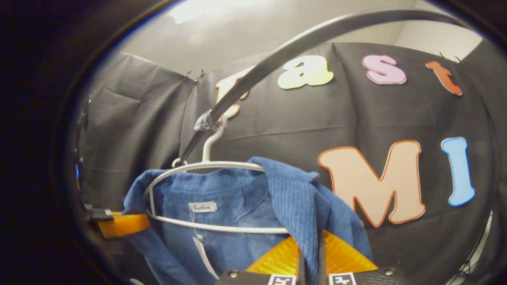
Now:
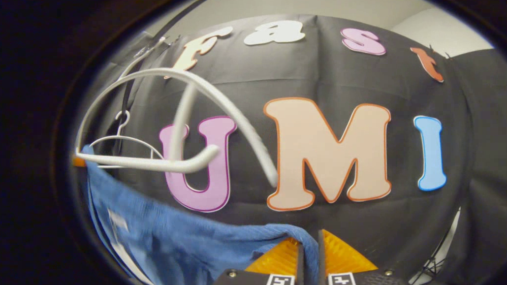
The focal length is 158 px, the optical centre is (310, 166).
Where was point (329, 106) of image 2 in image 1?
[368, 148]
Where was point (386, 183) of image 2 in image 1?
[421, 205]
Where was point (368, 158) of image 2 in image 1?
[404, 188]
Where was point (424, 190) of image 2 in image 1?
[454, 205]
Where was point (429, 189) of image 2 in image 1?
[459, 204]
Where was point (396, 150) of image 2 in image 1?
[428, 177]
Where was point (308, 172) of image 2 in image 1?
[358, 206]
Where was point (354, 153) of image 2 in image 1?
[393, 186]
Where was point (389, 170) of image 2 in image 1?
[422, 194]
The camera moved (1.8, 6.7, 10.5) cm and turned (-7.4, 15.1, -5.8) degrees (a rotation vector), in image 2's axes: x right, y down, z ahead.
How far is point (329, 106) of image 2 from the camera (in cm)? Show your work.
Same point in image 1: (368, 148)
Lens distortion: too large to triangulate
Depth by eye ≈ 38.5 cm
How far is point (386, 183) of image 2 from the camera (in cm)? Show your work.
Same point in image 1: (421, 205)
Lens distortion: too large to triangulate
Depth by eye ≈ 40.0 cm
